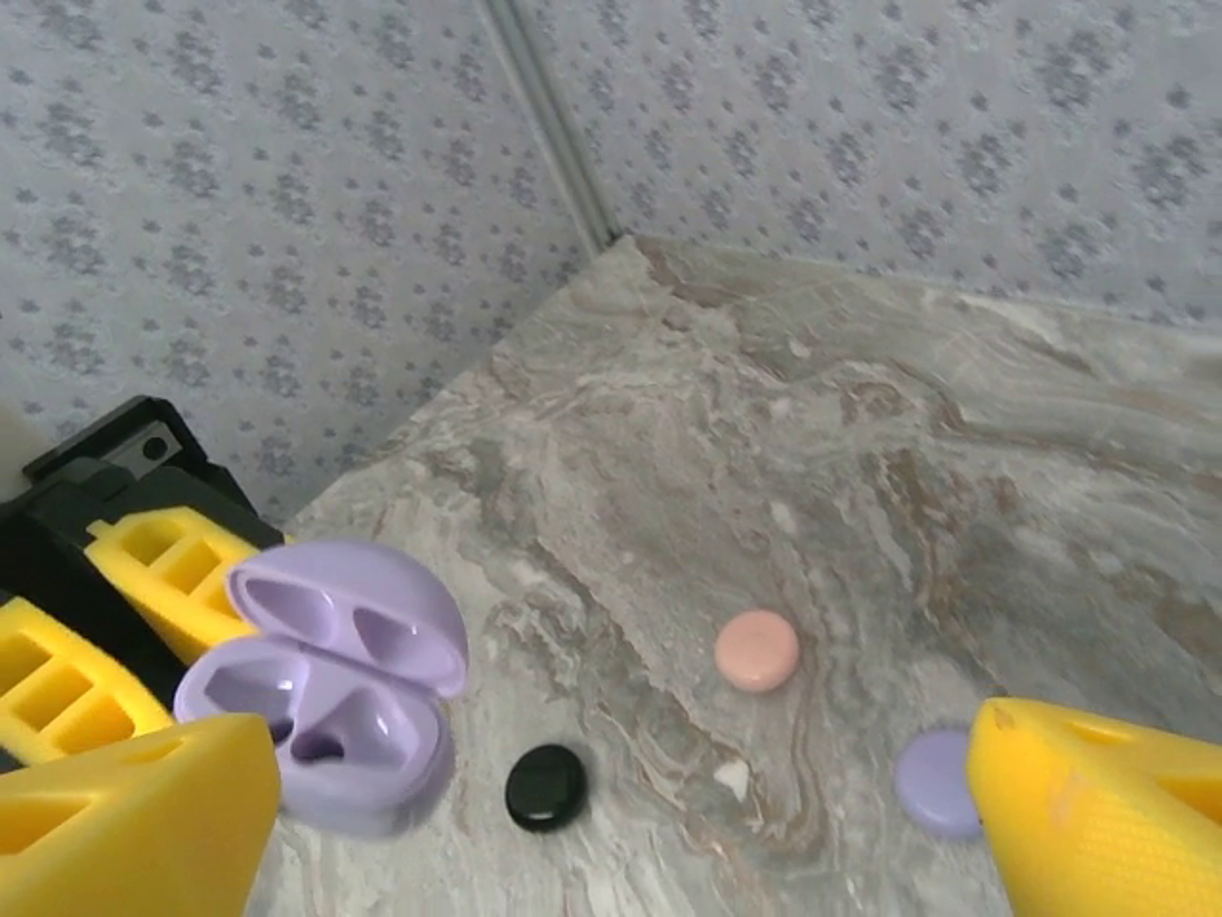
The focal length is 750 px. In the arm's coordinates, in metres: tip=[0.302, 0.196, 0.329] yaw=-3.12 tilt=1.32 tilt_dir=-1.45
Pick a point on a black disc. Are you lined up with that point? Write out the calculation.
Black disc: at (548, 784)
Where the gripper would land if lowered vertically: below the picture
Offset right in the picture ≈ -0.153 m
Offset up in the picture ≈ 0.151 m
Picture right, in the arm's axes = (cos(yaw), sin(yaw)) = (cos(-3.12), sin(-3.12)) = (-1.000, -0.022)
Picture up, in the arm's axes = (-sin(yaw), cos(yaw)) = (0.022, -1.000)
Move = offset right × picture right + offset up × picture up = -0.153 × (-1.000, -0.022) + 0.151 × (0.022, -1.000) = (0.156, -0.148) m
New position = tip + move = (0.302, 0.196) + (0.156, -0.148) = (0.458, 0.048) m
Distance to move = √(0.156² + (-0.148)²) = 0.215 m
Lined up (within 0.02 m)? 0.215 ≥ 0.02, so no
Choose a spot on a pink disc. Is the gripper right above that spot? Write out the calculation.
Pink disc: at (758, 652)
Where the gripper would land if lowered vertically: below the picture
Offset right in the picture ≈ -0.022 m
Offset up in the picture ≈ 0.204 m
Picture right, in the arm's axes = (cos(yaw), sin(yaw)) = (cos(-3.12), sin(-3.12)) = (-1.000, -0.022)
Picture up, in the arm's axes = (-sin(yaw), cos(yaw)) = (0.022, -1.000)
Move = offset right × picture right + offset up × picture up = -0.022 × (-1.000, -0.022) + 0.204 × (0.022, -1.000) = (0.026, -0.204) m
New position = tip + move = (0.302, 0.196) + (0.026, -0.204) = (0.328, -0.008) m
Distance to move = √(0.026² + (-0.204)²) = 0.206 m
Lined up (within 0.02 m)? 0.206 ≥ 0.02, so no
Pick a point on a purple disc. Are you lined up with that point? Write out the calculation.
Purple disc: at (936, 780)
Where the gripper would land if lowered vertically: below the picture
Offset right in the picture ≈ 0.050 m
Offset up in the picture ≈ 0.116 m
Picture right, in the arm's axes = (cos(yaw), sin(yaw)) = (cos(-3.12), sin(-3.12)) = (-1.000, -0.022)
Picture up, in the arm's axes = (-sin(yaw), cos(yaw)) = (0.022, -1.000)
Move = offset right × picture right + offset up × picture up = 0.050 × (-1.000, -0.022) + 0.116 × (0.022, -1.000) = (-0.047, -0.117) m
New position = tip + move = (0.302, 0.196) + (-0.047, -0.117) = (0.255, 0.079) m
Distance to move = √((-0.047)² + (-0.117)²) = 0.126 m
Lined up (within 0.02 m)? 0.126 ≥ 0.02, so no
